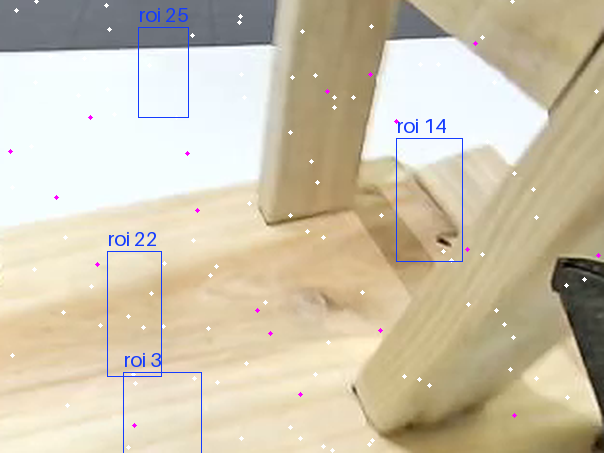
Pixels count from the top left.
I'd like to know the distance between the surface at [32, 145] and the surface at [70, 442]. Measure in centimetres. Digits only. 18.7
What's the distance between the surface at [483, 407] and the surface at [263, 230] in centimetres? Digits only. 10.9
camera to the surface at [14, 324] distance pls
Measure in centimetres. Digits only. 19.7
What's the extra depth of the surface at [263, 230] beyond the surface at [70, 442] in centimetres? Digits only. 7.7
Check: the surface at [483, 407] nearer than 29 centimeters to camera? Yes.
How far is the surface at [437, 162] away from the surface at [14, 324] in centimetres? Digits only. 19.5
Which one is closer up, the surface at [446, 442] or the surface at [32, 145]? surface at [446, 442]
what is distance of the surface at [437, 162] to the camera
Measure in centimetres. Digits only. 28.3
